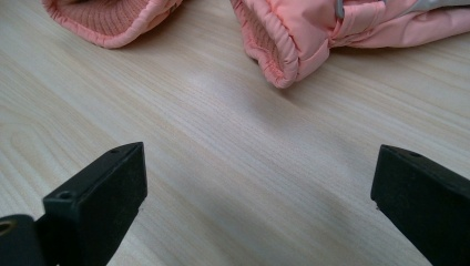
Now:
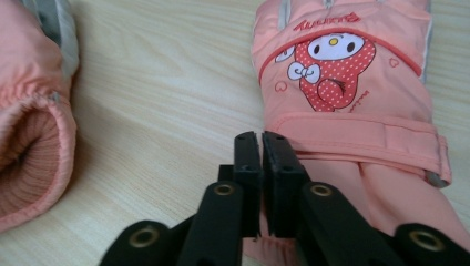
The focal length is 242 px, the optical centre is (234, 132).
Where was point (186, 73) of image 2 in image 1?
hidden
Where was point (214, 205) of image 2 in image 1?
on the gripper
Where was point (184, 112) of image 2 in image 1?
hidden
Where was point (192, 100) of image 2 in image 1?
hidden
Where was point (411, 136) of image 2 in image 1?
out of view
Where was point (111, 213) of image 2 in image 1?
[195, 162]
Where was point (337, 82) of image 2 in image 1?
out of view
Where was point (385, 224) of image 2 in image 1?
out of view
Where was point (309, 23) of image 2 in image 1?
out of view
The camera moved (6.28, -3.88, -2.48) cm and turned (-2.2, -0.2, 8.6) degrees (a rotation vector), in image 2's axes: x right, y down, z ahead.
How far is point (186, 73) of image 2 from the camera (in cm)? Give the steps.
Same point in image 1: hidden, so can't triangulate
Depth by eye ≈ 19.4 cm
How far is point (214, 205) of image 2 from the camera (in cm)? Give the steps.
Same point in image 1: it moves with the camera, so can't triangulate
Depth by eye ≈ 6.3 cm
